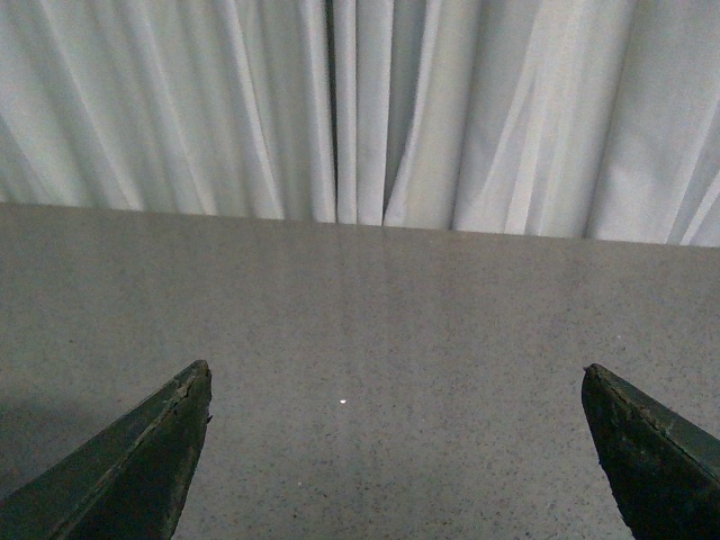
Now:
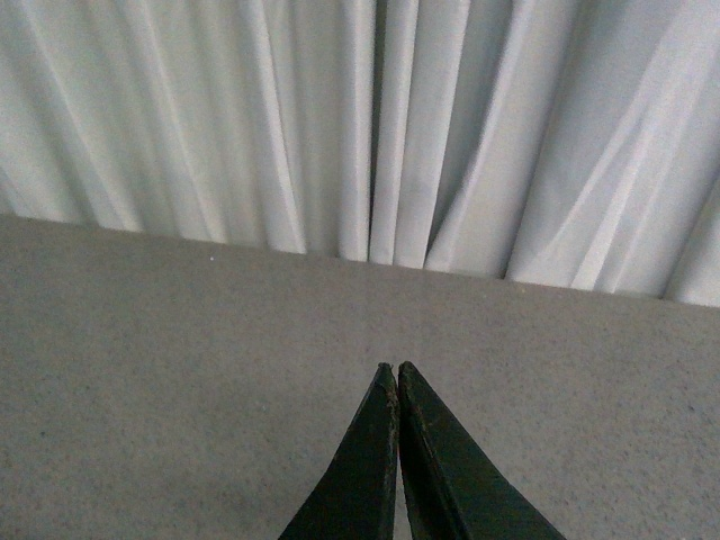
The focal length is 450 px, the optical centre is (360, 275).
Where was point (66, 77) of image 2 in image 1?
[81, 77]
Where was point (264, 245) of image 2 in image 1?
[249, 215]
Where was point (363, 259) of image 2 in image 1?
[332, 220]
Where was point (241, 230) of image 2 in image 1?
[229, 203]
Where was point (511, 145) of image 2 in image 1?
[442, 113]
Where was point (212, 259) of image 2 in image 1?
[205, 227]
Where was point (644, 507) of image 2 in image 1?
[532, 367]
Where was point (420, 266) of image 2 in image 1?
[379, 223]
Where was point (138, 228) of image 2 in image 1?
[142, 208]
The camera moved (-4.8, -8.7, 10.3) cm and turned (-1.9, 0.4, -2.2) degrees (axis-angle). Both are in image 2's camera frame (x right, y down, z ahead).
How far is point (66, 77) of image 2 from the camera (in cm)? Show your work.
Match in image 1: (81, 77)
Lens distortion: small
Without the rotation = (81, 77) rotated by (1.9, -0.4, 2.2) degrees = (80, 47)
Disparity in y = 47 - 77 = -30 px
Pixels from centre = 47 - 275 = -228 px
Depth = (focal length × move down - pixels from centre × move ahead) / disparity = (450 × (-8.7) - (-228) × 10.3) / (-30) = (-3915 - (-2348.4)) / (-30) = -1566.6 / (-30) = 52.2 cm
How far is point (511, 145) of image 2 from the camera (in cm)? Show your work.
Match in image 1: (442, 113)
Lens distortion: small
Without the rotation = (442, 113) rotated by (1.9, -0.4, 2.2) degrees = (446, 99)
Disparity in x = 446 - 511 = -65 px
Pixels from centre = 446 - 360 = 86 px
Depth = (focal length × move right - pixels from centre × move ahead) / disparity = (450 × (-4.8) - 86 × 10.3) / (-65) = (-2160 - 885.8) / (-65) = -3045.8 / (-65) = 46.9 cm
